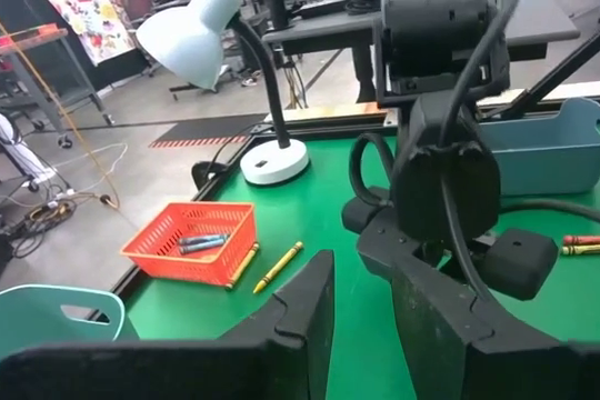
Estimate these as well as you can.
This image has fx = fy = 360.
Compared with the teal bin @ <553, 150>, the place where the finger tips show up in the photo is lower.
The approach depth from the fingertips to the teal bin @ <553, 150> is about 32 cm.
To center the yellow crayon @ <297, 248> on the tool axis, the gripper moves 6 cm to the left and 16 cm down.
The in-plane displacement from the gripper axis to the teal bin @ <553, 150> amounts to 25 cm to the right and 3 cm down.
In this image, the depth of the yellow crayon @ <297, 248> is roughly 47 cm.
